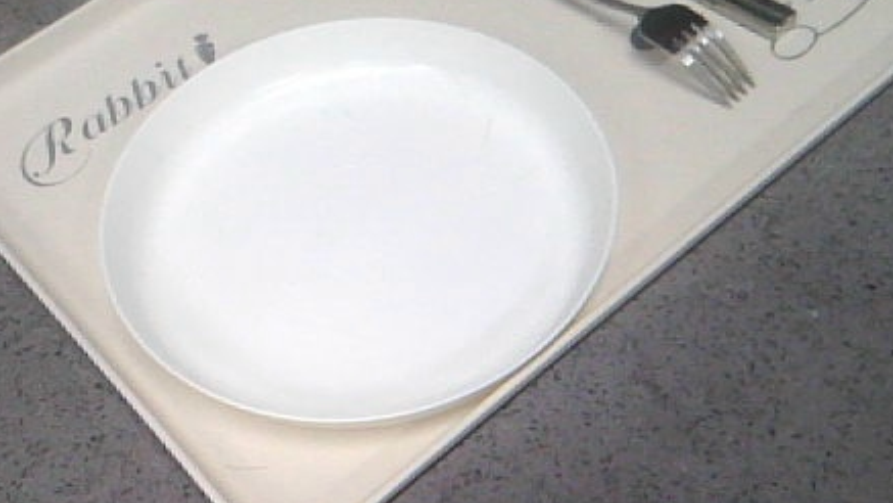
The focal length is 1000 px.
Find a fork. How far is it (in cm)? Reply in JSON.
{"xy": [673, 29], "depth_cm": 39.8}
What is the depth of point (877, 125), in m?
0.37
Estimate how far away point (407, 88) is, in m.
0.40
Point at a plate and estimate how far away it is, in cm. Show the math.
Position in the image: (360, 219)
Edges: (101, 221), (614, 221)
Apparent size = 614 - 101 = 513 px
True size: about 18.2 cm
Distance = focal length * true size / apparent size = 1000 * 18.2 / 513 = 35.5 cm
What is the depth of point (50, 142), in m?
0.41
